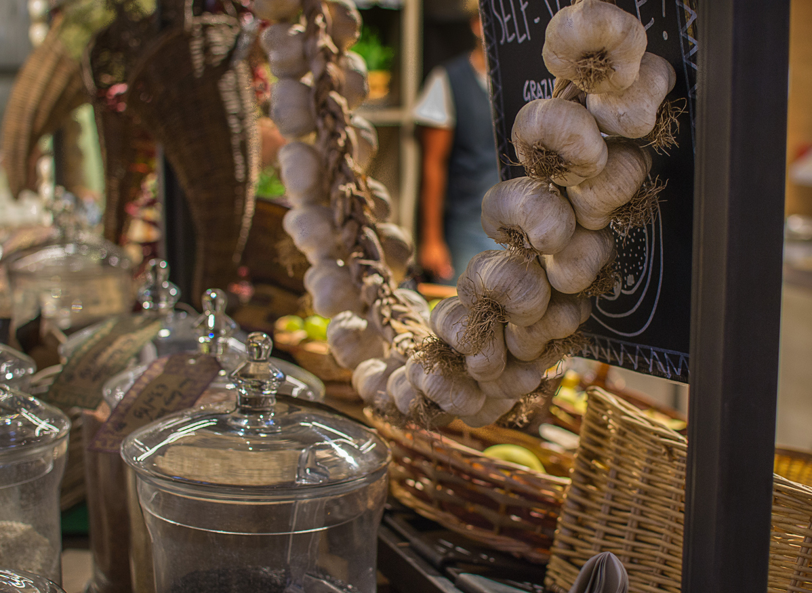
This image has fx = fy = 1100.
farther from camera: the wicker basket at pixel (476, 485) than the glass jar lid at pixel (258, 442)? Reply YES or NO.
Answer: YES
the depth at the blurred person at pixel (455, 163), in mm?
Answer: 3555 mm
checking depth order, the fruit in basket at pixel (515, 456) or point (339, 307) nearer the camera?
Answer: point (339, 307)
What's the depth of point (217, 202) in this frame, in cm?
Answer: 128 cm
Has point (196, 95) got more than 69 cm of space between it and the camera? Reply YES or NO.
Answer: YES
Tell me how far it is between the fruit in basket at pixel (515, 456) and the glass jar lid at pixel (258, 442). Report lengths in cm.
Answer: 44 cm
